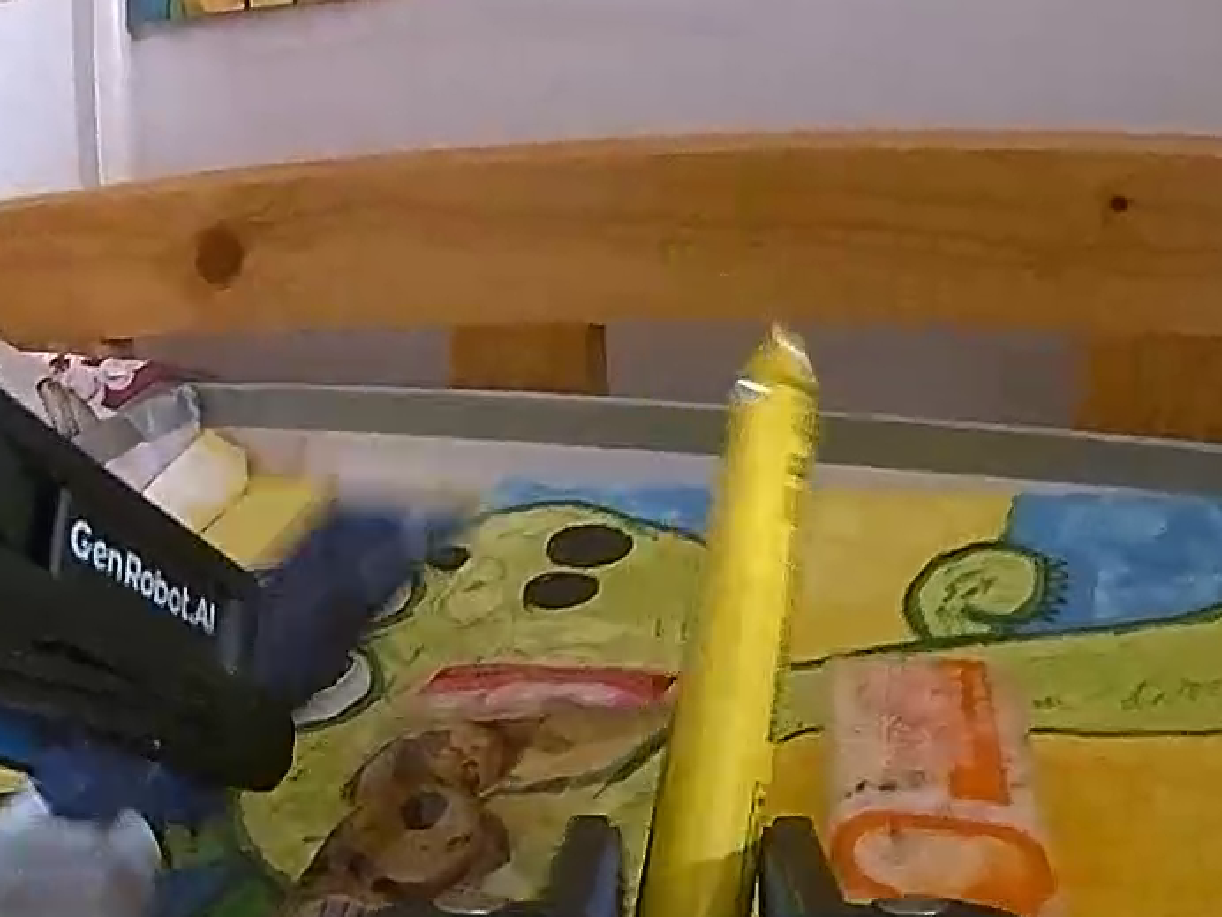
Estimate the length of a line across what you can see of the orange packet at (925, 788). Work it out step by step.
Actual size ≈ 3.5 cm
Opposite edges: (826, 785), (1035, 793)
Apparent size = sqrt((1035 - 826)^2 + (793 - 785)^2) = 209 px
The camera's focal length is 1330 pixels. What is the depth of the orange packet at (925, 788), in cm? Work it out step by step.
Distance from the camera = focal length * actual size / apparent size = 1330 * 3.5 / 209 = 22.3 cm
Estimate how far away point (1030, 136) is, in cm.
35.1
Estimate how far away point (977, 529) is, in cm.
34.3
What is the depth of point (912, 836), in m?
0.198
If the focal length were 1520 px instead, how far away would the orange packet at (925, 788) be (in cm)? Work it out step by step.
Distance from the camera = focal length * actual size / apparent size = 1520 * 3.5 / 209 = 25.5 cm
